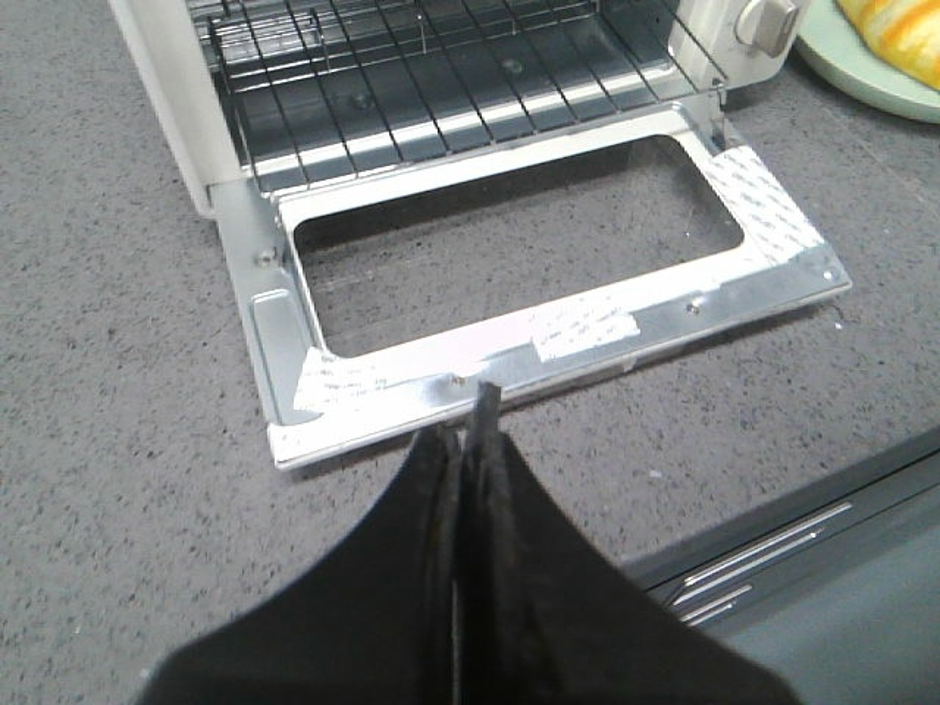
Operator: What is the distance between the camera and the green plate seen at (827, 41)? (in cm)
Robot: Roughly 51.2 cm.
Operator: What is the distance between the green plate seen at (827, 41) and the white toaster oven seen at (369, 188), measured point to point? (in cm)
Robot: Roughly 35.6 cm.
